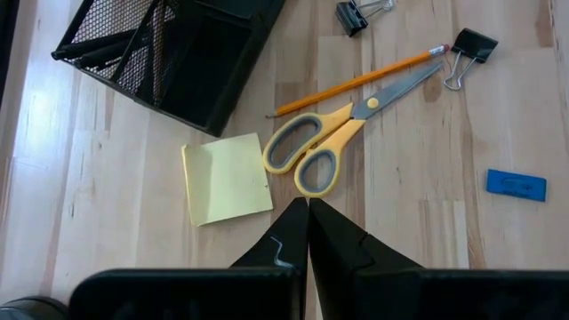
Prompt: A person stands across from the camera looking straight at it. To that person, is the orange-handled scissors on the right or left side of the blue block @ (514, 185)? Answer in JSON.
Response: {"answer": "right"}

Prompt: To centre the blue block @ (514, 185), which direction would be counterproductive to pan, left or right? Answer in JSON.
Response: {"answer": "left"}

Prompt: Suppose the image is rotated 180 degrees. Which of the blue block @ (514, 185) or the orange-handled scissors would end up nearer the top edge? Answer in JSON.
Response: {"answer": "the blue block"}

